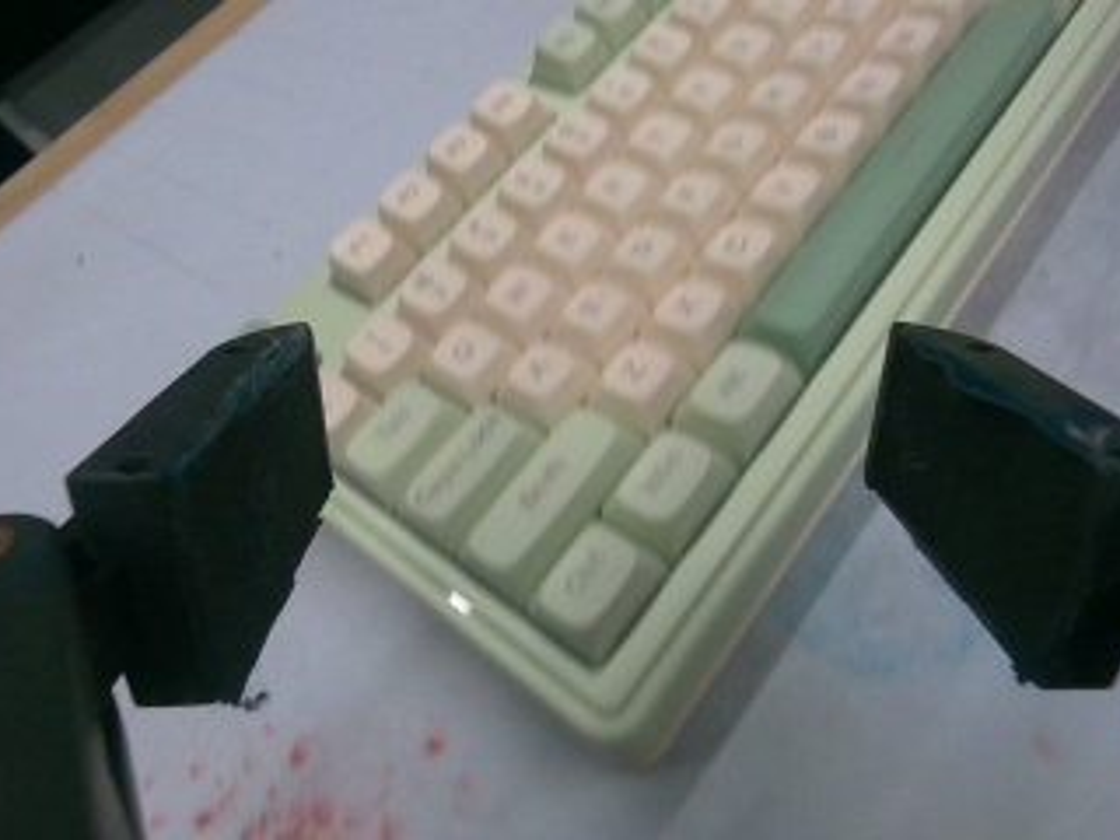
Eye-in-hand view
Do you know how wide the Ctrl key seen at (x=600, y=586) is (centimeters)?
1.7 centimeters
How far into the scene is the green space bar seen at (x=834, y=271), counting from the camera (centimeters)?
15.6 centimeters
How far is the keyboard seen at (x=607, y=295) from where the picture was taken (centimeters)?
16.8 centimeters
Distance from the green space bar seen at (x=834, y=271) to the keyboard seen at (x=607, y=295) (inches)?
1.9 inches
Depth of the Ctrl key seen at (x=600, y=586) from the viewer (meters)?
0.133 meters
